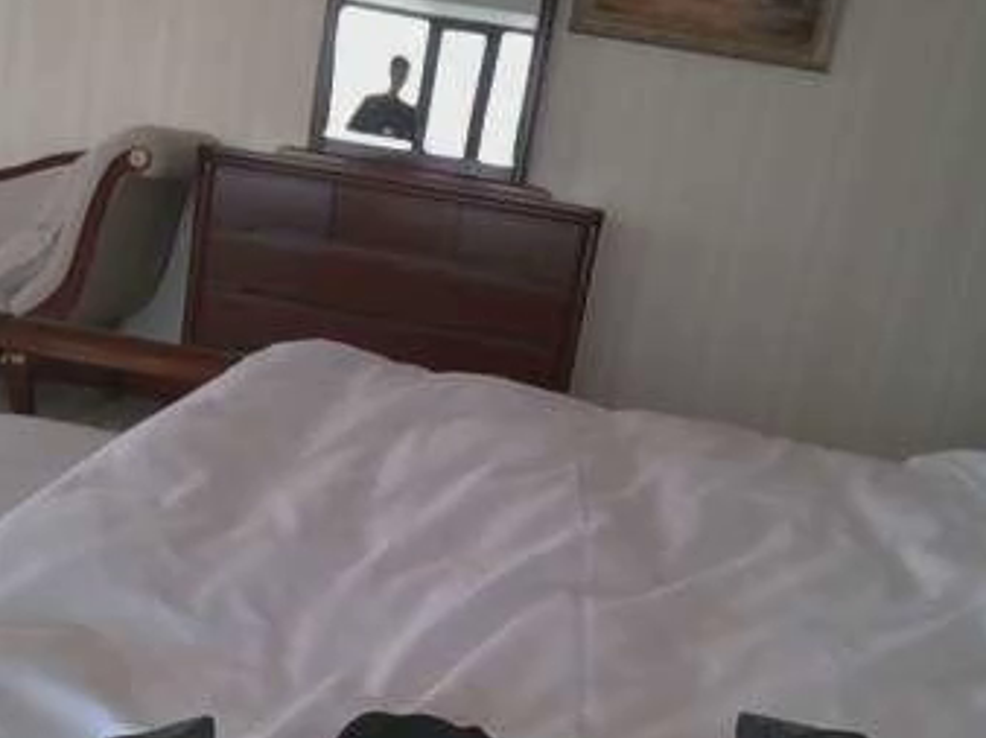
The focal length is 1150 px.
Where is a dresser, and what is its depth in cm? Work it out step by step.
Location: (447, 272)
Opposite edges: (195, 243), (589, 289)
Size in the image = √((589 - 195)² + (289 - 243)²) = 397 px
Real size ≈ 111.8 cm
Distance from the camera = focal length · real size / size in the image = 1150 · 111.8 / 397 = 323.9 cm
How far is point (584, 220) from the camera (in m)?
3.155
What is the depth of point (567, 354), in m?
3.263
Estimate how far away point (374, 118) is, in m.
3.548
